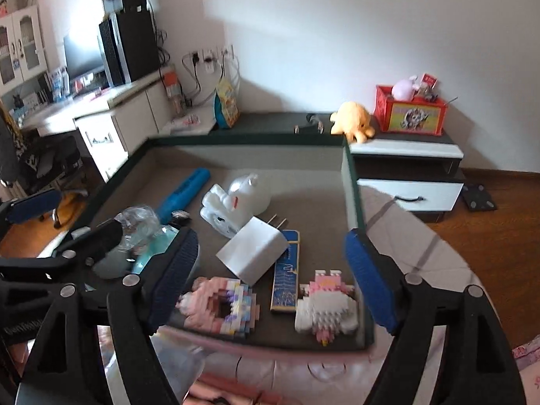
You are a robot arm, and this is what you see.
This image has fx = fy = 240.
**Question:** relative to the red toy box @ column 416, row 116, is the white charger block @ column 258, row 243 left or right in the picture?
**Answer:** left

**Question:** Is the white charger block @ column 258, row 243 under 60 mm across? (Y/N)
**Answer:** Y

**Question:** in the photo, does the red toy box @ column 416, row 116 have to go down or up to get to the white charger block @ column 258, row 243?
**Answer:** down

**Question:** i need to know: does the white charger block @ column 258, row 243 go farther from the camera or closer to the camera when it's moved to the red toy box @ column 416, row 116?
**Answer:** farther

